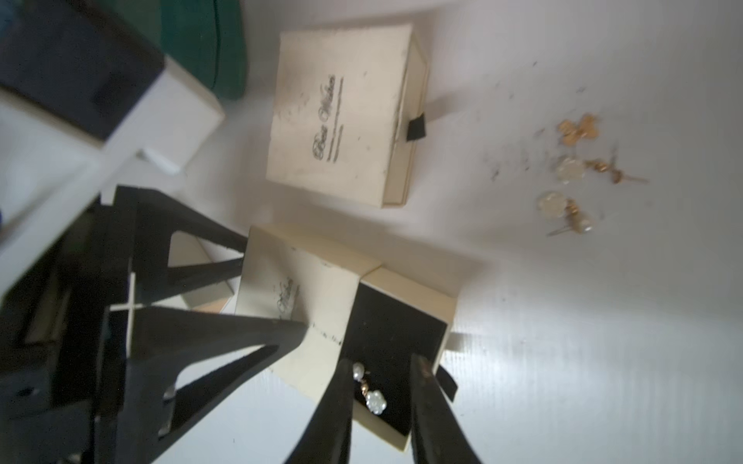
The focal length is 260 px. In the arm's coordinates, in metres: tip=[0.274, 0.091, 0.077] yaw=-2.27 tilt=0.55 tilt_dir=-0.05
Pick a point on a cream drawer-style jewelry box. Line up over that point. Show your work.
Cream drawer-style jewelry box: at (305, 305)
Going straight down, the gripper lands at: (398, 339)
Gap right in the image ≈ -0.054 m
Gap up in the image ≈ 0.010 m
Image right, in the arm's axes = (cos(yaw), sin(yaw)) = (cos(-2.27), sin(-2.27)) = (-0.644, -0.765)
Image up, in the arm's axes = (-sin(yaw), cos(yaw)) = (0.765, -0.644)
Move = gap right * image right + gap up * image up = -0.054 * (-0.644, -0.765) + 0.010 * (0.765, -0.644) = (0.042, 0.035) m
Goal = tip + move = (0.274, 0.091) + (0.042, 0.035) = (0.316, 0.126) m
Distance to move = sqrt(0.042^2 + 0.035^2) = 0.055 m
Already lined up (within 0.02 m)? 0.055 >= 0.02, so no
